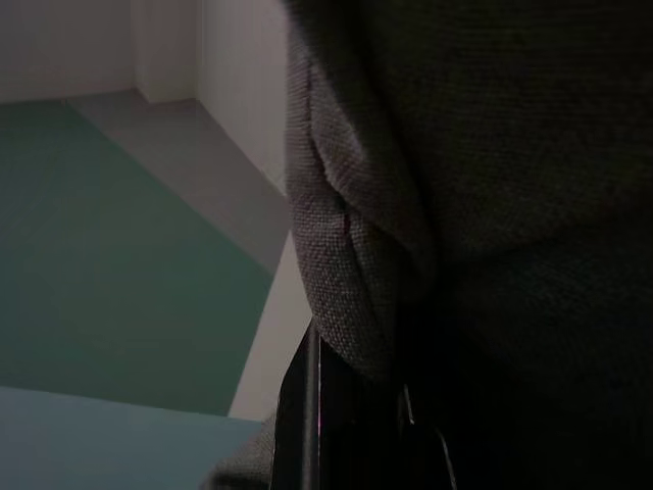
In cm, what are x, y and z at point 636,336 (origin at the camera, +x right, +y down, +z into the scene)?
(4.6, 1.4, 6.1)

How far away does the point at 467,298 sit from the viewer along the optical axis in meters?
0.070

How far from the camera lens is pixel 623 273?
58 millimetres

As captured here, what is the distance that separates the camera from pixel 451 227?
2.52 inches

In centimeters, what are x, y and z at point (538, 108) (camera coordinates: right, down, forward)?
(2.8, -1.7, 5.4)

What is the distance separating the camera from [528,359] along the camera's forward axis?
0.071 metres

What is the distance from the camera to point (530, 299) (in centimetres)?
6.5

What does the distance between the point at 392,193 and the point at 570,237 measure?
0.087 ft

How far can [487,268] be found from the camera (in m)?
0.066

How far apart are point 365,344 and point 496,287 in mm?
23

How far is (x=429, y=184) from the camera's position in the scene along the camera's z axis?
62mm

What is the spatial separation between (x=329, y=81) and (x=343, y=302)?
3.4 centimetres

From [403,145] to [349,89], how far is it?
0.45 inches

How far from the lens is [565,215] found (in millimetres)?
57

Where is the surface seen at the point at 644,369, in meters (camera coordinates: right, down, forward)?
(0.049, 0.020, 0.064)

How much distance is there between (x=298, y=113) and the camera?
6.7cm

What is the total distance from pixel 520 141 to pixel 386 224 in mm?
22
